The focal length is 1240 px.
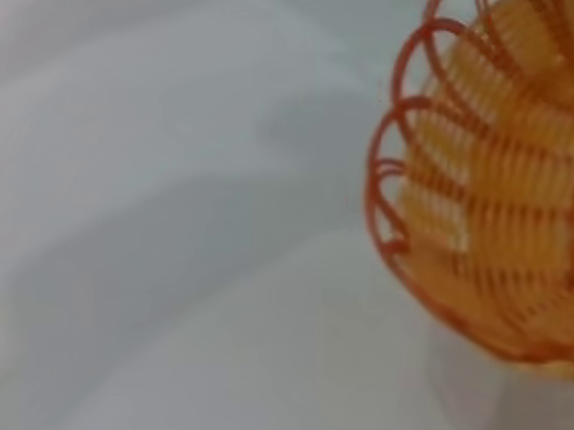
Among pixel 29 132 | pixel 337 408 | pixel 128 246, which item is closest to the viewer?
pixel 337 408

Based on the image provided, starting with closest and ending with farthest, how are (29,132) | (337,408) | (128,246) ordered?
(337,408) < (128,246) < (29,132)

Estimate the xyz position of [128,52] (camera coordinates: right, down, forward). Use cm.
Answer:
(-7.6, -7.9, 61.0)

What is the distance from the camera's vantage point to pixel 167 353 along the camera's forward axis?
0.413m

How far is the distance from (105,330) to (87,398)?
1.35 inches

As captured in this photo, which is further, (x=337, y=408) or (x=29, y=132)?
(x=29, y=132)

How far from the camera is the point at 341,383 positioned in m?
0.392

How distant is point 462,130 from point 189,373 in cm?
12.0

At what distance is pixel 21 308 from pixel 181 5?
0.850 feet

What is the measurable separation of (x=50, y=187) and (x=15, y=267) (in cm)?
5.4

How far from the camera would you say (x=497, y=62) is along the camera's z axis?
41.8cm

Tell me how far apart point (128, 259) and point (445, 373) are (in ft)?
0.436

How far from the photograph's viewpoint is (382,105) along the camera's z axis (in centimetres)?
54.6

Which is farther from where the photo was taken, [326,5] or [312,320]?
[326,5]

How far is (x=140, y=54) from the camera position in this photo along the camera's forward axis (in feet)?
1.997

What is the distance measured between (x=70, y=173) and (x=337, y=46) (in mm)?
154

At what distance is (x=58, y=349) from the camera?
420 millimetres

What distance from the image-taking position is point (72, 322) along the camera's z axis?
431 mm

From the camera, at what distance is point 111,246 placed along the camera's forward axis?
1.536ft

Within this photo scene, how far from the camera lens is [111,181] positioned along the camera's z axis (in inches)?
20.03

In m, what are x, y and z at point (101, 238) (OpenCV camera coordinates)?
(-0.069, 0.009, 0.474)

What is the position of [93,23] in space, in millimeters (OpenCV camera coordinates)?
(-98, -98, 644)

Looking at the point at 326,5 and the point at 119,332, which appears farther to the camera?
the point at 326,5
